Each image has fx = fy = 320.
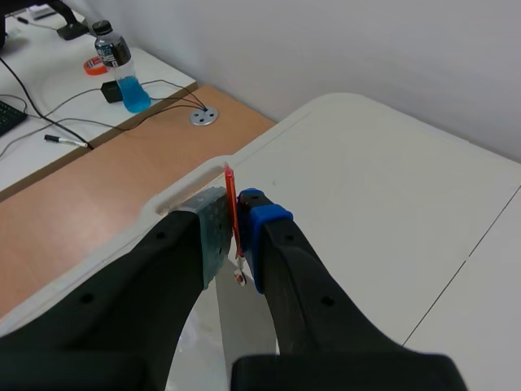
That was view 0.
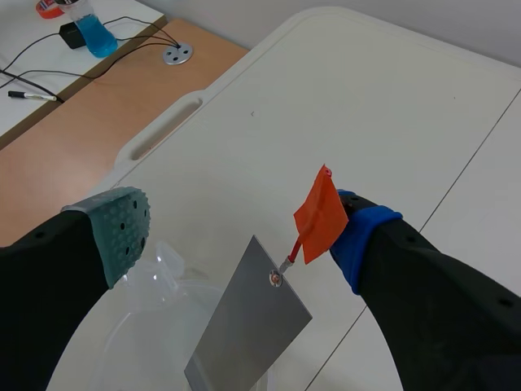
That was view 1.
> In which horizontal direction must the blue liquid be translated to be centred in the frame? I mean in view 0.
Right.
